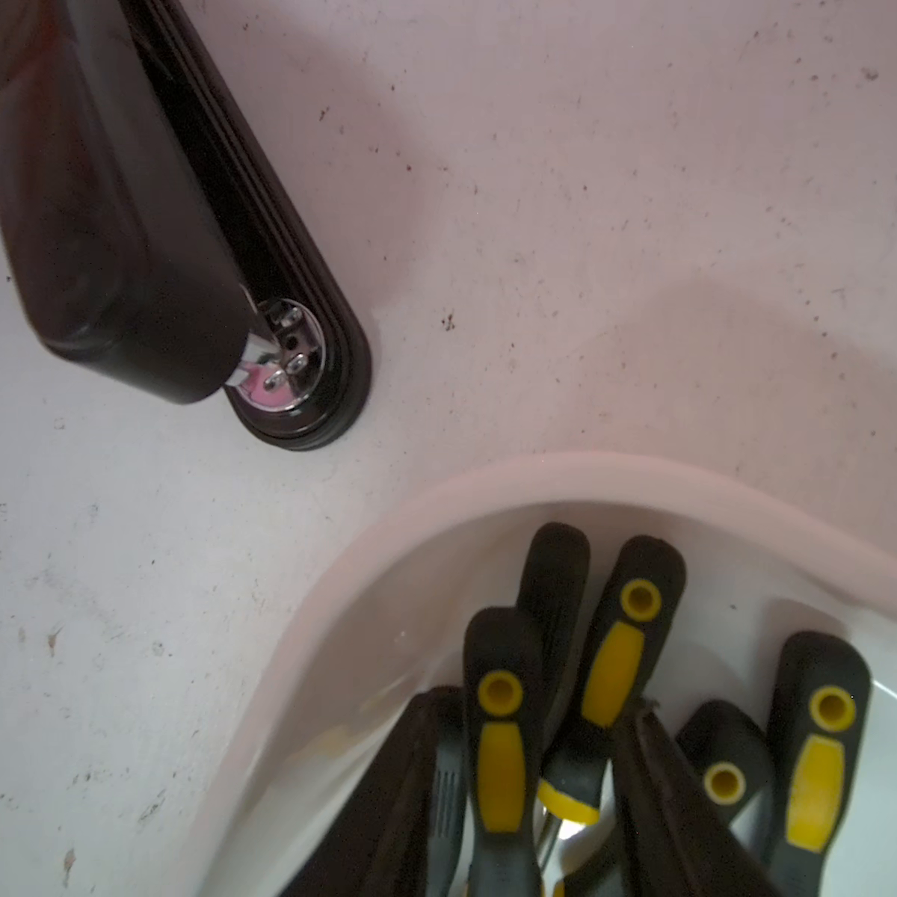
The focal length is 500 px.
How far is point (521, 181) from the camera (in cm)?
13.6
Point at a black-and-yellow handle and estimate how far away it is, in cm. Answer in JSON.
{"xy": [642, 593], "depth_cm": 10.9}
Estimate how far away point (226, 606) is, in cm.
14.7
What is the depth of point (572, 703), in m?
0.110
